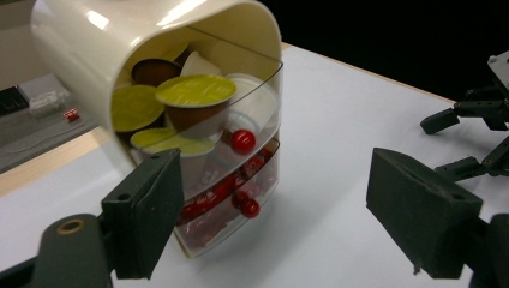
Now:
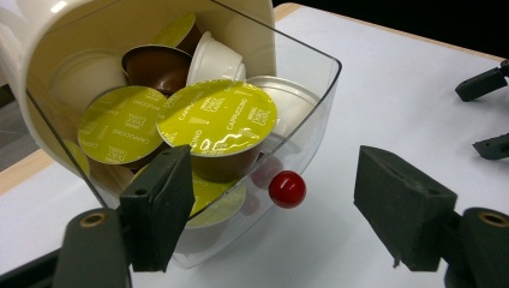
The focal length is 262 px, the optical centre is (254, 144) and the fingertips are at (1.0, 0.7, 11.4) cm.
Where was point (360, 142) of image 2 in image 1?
[342, 161]
